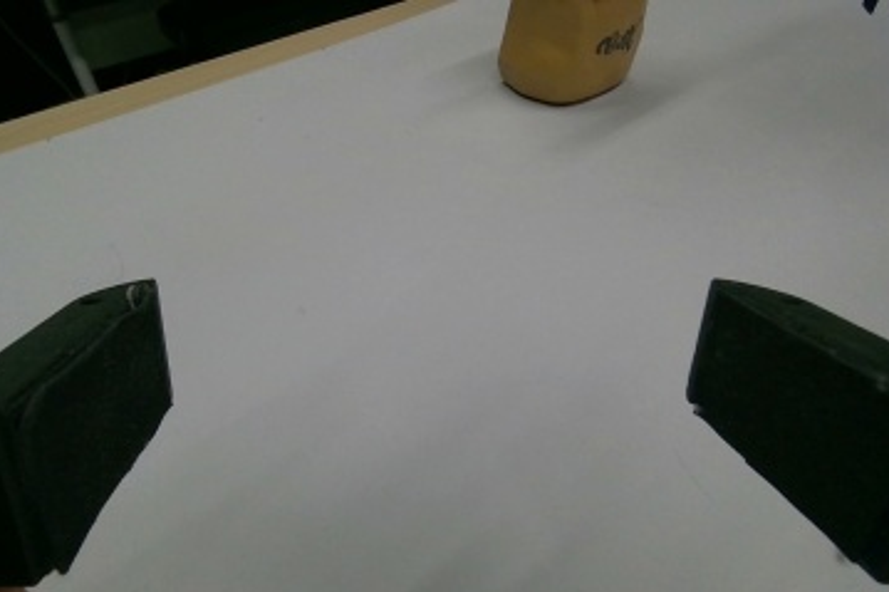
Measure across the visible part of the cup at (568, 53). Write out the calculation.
Real span: about 7.8 cm
Endpoints: (501, 53), (635, 53)
Apparent span = 635 - 501 = 134 px
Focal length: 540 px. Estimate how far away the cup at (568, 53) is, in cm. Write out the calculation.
Depth = focal length * real span / apparent span = 540 * 7.8 / 134 = 31.4 cm
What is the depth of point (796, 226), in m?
0.234
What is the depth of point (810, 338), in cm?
7.4
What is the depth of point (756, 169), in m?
0.266
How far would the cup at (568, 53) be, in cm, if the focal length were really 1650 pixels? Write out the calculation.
Depth = focal length * real span / apparent span = 1650 * 7.8 / 134 = 96.0 cm
